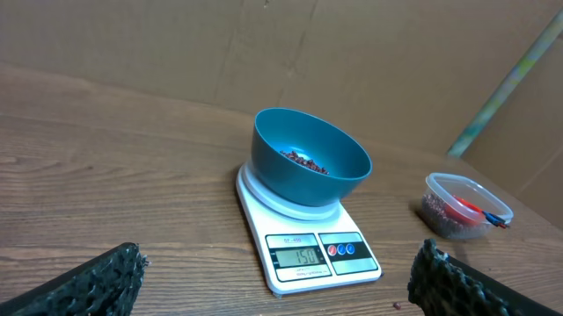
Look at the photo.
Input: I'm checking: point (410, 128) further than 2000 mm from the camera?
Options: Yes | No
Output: No
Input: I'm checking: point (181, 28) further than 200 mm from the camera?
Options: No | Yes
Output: Yes
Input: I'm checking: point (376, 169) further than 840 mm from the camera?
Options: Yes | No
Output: No
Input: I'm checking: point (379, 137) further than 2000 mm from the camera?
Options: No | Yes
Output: No
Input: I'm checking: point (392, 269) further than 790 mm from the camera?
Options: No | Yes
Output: No
